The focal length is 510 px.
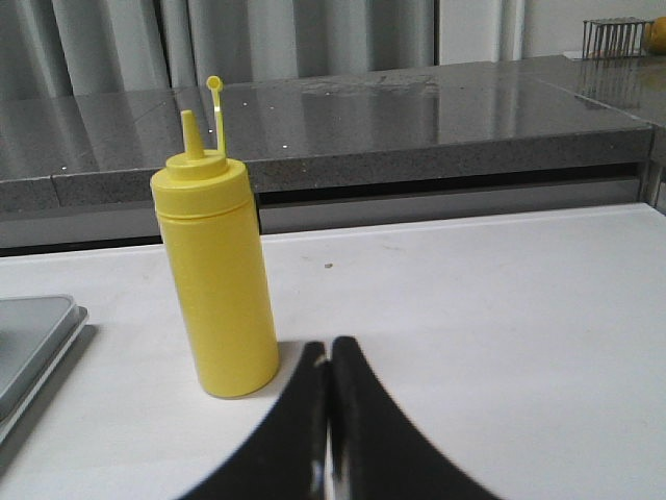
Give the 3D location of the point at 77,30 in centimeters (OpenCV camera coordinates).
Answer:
(-53.0, -43.6, 108.7)

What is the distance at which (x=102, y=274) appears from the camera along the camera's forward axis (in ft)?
1.849

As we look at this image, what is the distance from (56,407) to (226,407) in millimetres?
127

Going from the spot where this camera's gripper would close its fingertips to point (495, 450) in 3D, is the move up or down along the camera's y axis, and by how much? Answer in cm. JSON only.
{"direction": "down", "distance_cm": 9.7}

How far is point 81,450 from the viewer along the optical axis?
1.117 ft

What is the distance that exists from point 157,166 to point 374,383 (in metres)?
0.547

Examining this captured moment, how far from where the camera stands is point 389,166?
1.900 ft

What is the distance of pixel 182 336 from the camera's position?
1.467 ft

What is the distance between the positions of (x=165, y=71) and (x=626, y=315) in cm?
102.1

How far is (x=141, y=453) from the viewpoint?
334 millimetres

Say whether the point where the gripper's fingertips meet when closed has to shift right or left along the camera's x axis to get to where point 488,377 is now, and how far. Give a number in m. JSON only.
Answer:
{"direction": "right", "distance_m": 0.111}

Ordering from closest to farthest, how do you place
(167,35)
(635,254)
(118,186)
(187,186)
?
(187,186)
(635,254)
(118,186)
(167,35)

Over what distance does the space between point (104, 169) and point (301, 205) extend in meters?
0.229

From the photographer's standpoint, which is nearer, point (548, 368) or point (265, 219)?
point (548, 368)

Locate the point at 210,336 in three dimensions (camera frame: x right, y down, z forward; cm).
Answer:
(-8.2, 6.8, 35.3)

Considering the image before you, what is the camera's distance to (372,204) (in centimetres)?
61.6

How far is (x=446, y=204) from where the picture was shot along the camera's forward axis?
2.018 ft

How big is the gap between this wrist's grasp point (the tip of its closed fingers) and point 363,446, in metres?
0.044

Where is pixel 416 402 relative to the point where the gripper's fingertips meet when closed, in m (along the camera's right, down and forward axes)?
(0.057, 0.081, 0.238)

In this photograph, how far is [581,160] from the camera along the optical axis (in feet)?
1.896

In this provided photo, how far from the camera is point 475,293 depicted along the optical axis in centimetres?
46.9

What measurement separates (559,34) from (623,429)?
974 mm

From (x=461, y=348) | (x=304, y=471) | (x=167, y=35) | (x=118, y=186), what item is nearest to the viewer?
(x=304, y=471)

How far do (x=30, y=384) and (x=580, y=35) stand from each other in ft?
3.757

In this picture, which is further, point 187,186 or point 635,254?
point 635,254

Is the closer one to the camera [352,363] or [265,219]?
[352,363]

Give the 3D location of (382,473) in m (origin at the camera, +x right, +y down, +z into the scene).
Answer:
(0.007, 0.030, 0.066)
